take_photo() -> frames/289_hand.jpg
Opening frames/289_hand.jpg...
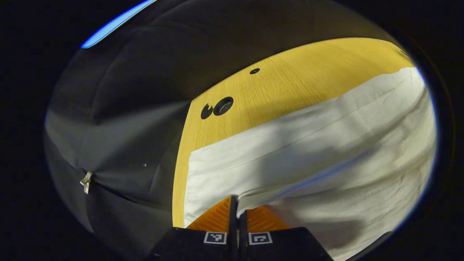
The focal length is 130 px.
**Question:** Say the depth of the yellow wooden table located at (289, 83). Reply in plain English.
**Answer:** The depth is 202 mm.

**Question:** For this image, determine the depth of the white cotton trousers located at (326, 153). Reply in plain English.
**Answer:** The camera is 106 mm from the white cotton trousers located at (326, 153).

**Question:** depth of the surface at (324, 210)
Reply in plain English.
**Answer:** About 77 mm from the camera.

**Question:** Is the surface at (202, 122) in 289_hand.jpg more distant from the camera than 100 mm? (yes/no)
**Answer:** Yes

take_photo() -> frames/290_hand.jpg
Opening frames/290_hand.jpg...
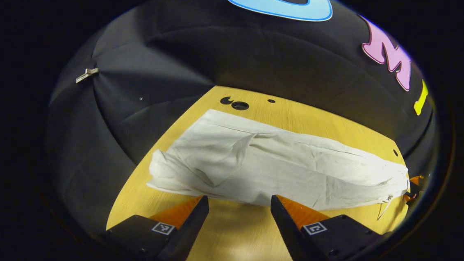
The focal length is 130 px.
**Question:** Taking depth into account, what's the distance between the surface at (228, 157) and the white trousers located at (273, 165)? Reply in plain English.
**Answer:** I get 81 mm.

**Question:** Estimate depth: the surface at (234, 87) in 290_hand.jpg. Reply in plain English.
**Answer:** It's roughly 500 mm from the lens.

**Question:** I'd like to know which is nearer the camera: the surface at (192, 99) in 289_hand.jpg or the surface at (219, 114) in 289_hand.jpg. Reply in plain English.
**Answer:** I'd say the surface at (219, 114) in 289_hand.jpg.

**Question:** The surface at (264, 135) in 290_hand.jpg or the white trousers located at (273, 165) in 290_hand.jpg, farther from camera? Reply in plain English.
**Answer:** The surface at (264, 135) in 290_hand.jpg is the more distant one.

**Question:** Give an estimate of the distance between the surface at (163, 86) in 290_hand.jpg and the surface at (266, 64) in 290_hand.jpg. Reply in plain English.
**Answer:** Around 390 mm, point to point.

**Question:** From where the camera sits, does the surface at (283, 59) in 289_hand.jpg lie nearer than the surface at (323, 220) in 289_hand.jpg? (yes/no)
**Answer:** No

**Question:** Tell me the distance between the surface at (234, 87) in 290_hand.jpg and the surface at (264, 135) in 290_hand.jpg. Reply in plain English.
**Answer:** My estimate is 315 mm.

